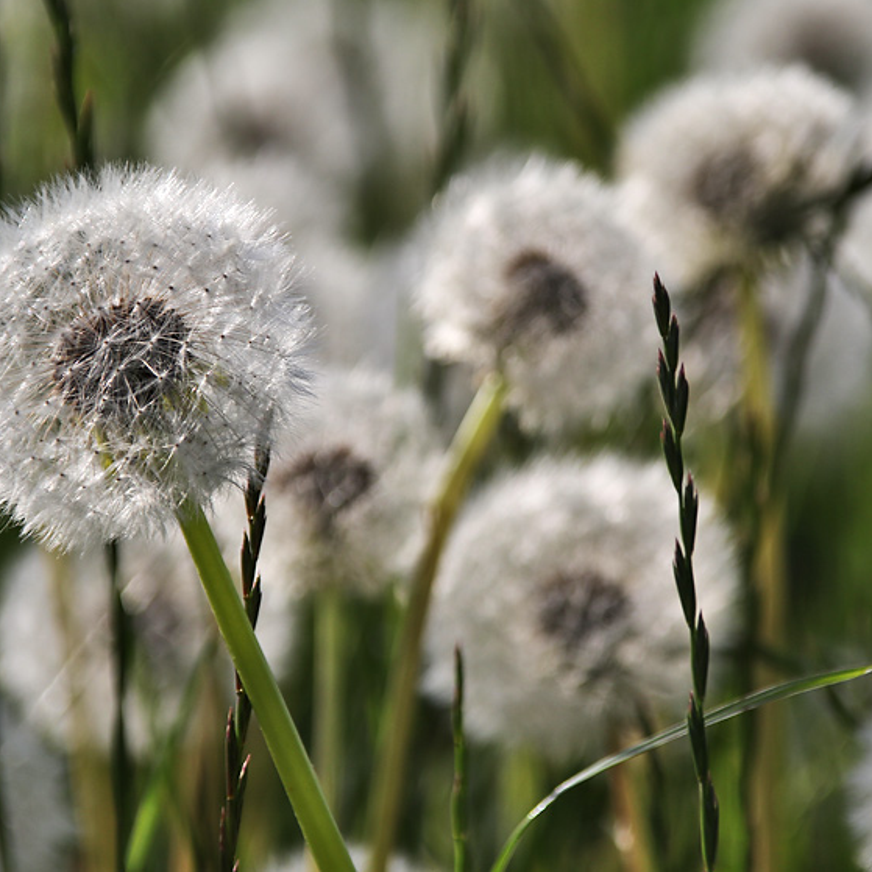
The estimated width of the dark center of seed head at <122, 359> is 16 mm.
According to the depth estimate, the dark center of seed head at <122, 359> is 242 mm from the camera.
